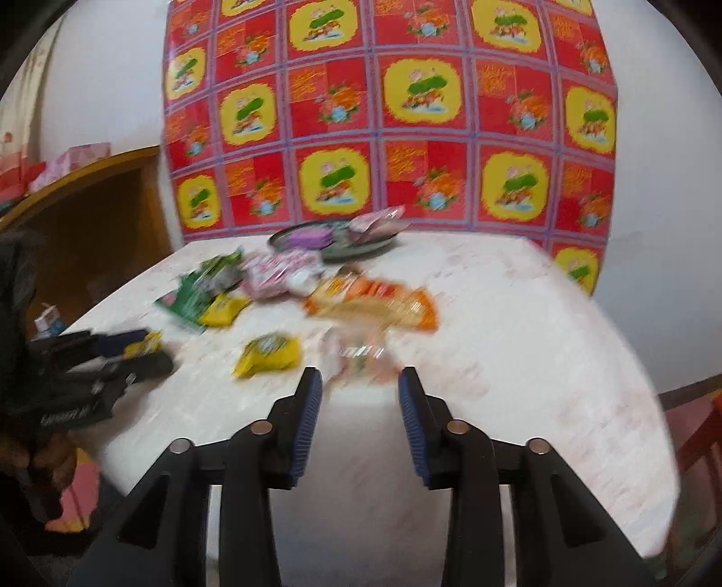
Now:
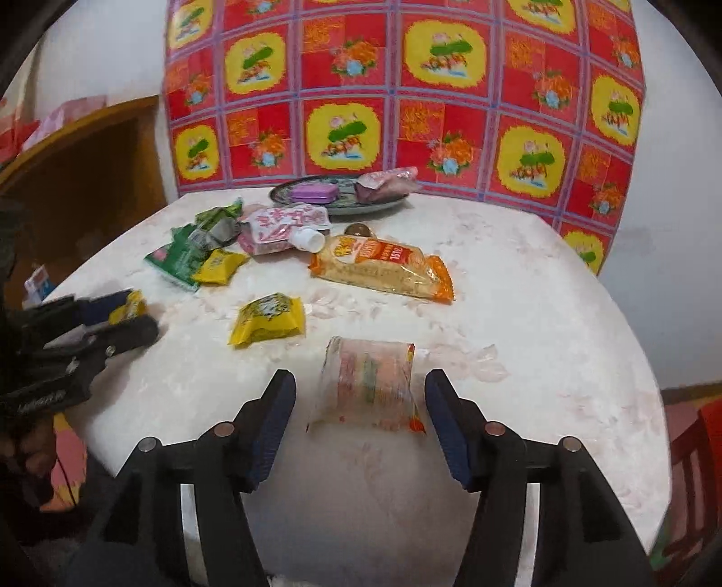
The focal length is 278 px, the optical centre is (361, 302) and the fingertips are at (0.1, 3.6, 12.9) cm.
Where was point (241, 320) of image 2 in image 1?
[244, 355]
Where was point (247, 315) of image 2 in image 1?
[249, 350]
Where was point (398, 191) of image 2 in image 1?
[387, 230]
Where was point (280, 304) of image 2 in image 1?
[278, 339]
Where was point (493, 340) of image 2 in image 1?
[478, 358]
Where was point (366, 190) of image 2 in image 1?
[357, 232]
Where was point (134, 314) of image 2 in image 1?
[152, 349]
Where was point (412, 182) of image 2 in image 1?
[399, 221]
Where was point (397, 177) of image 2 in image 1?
[385, 217]
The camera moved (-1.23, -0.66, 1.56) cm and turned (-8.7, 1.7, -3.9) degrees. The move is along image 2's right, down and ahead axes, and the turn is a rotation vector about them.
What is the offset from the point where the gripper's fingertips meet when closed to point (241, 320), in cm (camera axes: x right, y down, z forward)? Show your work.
Same point in image 1: (244, 355)
Lens distortion: too large to triangulate
Estimated depth ≈ 14.6 cm
Right of the camera ≈ -6.8 cm
Down from the camera ≈ 1.0 cm
Offset = (right, down, depth) − fingertips = (-6.8, 1.0, 14.6) − (0.1, 3.6, 12.9) = (-6.9, -2.6, 1.7) cm
Between the fingers? no
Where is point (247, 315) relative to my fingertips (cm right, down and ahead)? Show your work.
Same point in image 1: (249, 350)
Lens distortion: too large to triangulate
Estimated depth ≈ 14.4 cm
Right of the camera ≈ -6.3 cm
Down from the camera ≈ 0.7 cm
Offset = (right, down, depth) − fingertips = (-6.3, 0.7, 14.4) − (0.1, 3.6, 12.9) = (-6.4, -2.9, 1.5) cm
Between the fingers? no
